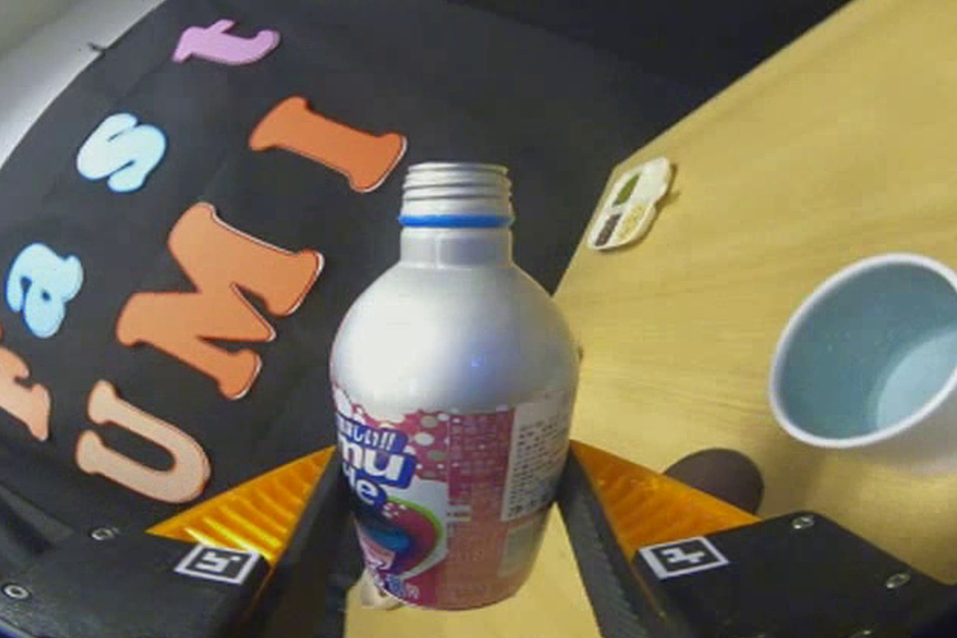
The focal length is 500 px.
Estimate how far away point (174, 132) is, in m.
0.697
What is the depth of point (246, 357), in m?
0.690
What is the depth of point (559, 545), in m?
0.333
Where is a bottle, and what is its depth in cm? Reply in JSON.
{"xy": [454, 396], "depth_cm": 10.0}
